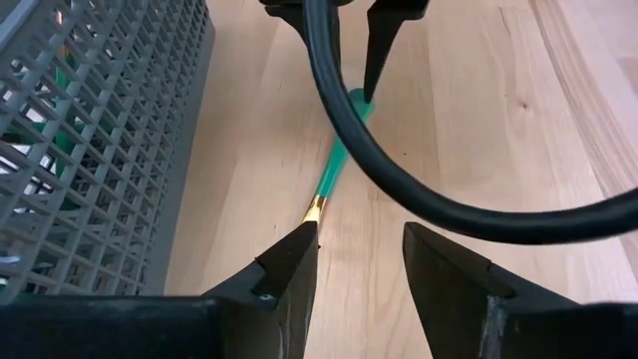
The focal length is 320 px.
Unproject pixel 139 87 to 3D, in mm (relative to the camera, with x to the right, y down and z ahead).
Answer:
(-105, -55, 184)

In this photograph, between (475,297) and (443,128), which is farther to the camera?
(443,128)

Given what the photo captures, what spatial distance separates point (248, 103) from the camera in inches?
10.60

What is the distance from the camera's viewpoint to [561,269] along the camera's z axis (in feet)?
0.574

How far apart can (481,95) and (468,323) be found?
0.747 ft

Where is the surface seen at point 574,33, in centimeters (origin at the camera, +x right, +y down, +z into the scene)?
(21.8, -12.9, 27.6)

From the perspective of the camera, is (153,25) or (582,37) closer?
(153,25)

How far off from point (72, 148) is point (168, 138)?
0.270 feet

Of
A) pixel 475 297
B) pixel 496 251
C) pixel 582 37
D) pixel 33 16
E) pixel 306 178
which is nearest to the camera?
pixel 475 297

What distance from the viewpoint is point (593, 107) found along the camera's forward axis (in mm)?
231

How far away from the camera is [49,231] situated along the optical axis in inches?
4.71

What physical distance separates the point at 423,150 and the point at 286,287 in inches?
7.27

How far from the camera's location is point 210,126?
0.260 meters

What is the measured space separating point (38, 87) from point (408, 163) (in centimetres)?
19.5

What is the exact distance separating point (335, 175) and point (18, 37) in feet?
0.541

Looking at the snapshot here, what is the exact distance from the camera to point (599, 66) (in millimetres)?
252

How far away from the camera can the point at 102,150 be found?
155 millimetres

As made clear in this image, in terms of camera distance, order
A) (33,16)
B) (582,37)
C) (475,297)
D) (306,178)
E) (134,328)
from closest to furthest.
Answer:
(134,328), (475,297), (33,16), (306,178), (582,37)

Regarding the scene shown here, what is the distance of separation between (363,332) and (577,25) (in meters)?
0.318

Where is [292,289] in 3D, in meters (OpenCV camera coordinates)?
(-0.006, 0.023, 0.071)

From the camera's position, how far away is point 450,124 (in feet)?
0.775

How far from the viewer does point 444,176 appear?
0.701 feet

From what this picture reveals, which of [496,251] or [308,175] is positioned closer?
[496,251]
